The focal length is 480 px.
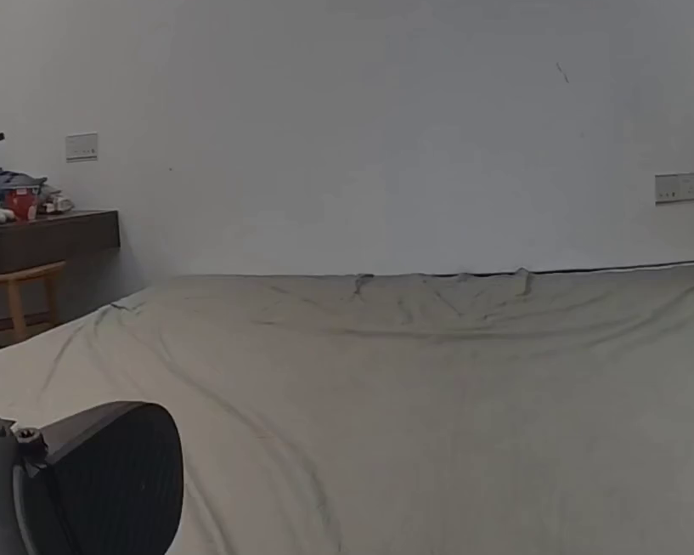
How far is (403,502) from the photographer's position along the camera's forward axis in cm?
48.4

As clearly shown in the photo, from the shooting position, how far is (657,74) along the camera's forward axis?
48.56 inches

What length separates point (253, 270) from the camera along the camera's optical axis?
166.6cm

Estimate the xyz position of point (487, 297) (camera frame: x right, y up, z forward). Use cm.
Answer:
(36.1, -6.0, 123.1)

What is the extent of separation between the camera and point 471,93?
1.39m

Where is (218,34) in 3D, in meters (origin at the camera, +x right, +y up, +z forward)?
(-0.484, 0.815, 1.526)

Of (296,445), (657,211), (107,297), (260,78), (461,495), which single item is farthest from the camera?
(107,297)

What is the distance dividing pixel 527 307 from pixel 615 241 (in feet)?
1.78

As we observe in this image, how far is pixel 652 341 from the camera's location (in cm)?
78.3

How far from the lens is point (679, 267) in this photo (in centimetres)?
126.1

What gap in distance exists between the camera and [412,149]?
1468 mm

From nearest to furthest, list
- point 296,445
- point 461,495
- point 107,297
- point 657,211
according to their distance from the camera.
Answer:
1. point 461,495
2. point 296,445
3. point 657,211
4. point 107,297

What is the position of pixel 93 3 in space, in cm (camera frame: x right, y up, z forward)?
(-109.4, 101.6, 161.0)

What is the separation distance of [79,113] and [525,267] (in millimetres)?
1768

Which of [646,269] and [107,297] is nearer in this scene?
[646,269]

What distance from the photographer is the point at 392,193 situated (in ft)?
4.95

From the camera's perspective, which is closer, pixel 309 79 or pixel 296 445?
pixel 296 445

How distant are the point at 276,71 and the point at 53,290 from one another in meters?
1.11

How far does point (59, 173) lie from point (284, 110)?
1023mm

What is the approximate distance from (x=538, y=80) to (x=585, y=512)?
1313 mm

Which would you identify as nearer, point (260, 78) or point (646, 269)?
point (646, 269)

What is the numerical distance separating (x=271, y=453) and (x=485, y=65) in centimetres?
127.8

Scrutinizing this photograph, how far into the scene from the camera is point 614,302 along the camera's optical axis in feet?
3.42
